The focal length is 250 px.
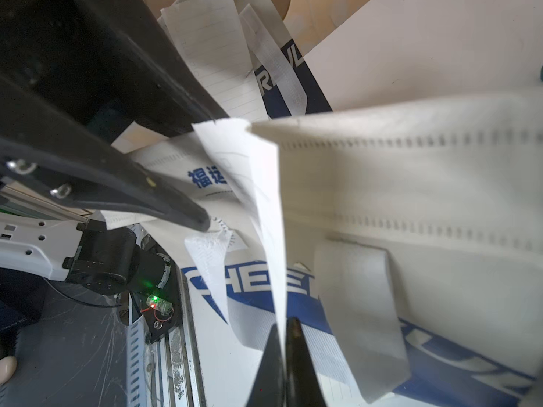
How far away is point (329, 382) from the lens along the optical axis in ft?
0.88

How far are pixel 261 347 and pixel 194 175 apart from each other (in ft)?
0.52

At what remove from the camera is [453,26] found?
38.0 cm

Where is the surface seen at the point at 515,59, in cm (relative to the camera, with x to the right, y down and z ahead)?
(32.4, -17.8, 31.0)

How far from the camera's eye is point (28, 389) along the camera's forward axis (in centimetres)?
51.1

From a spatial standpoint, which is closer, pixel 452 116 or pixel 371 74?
pixel 452 116

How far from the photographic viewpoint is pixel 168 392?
36.3 cm

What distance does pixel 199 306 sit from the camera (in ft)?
1.31

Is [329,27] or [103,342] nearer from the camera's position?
[103,342]

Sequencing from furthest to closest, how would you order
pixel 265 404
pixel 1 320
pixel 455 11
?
pixel 1 320 > pixel 455 11 > pixel 265 404

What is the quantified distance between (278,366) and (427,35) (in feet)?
1.70

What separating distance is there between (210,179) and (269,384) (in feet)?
0.26

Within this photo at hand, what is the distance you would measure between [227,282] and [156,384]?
12.58 inches

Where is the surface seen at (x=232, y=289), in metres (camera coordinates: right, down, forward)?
(-0.027, 0.055, 0.173)

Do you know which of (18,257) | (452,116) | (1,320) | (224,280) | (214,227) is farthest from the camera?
(1,320)

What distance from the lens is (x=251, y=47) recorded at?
25.8 centimetres

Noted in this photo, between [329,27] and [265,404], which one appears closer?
[265,404]

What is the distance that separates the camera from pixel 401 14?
1.472 ft

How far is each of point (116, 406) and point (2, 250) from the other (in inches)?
10.54

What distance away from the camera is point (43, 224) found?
34.2 centimetres

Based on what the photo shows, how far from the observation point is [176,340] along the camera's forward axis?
15.42 inches

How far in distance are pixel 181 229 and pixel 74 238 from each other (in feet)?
1.00

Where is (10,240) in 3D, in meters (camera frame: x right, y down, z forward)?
(-0.312, 0.040, 0.308)
